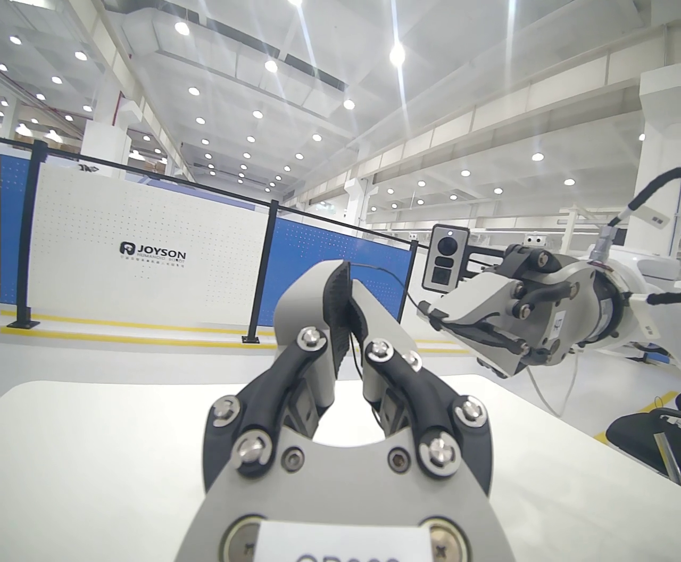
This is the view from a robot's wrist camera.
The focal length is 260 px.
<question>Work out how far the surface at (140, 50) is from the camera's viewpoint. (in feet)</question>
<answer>roughly 12.3 feet</answer>
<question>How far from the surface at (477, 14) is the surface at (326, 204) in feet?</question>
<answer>roughly 15.5 feet</answer>
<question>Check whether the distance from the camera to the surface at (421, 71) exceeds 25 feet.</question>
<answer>no</answer>
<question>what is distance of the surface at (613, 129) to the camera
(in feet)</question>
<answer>roughly 10.9 feet</answer>
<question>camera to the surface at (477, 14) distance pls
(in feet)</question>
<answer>roughly 9.9 feet</answer>
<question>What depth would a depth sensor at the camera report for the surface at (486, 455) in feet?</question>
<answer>roughly 0.2 feet</answer>
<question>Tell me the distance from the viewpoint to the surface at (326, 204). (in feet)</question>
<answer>roughly 22.8 feet</answer>
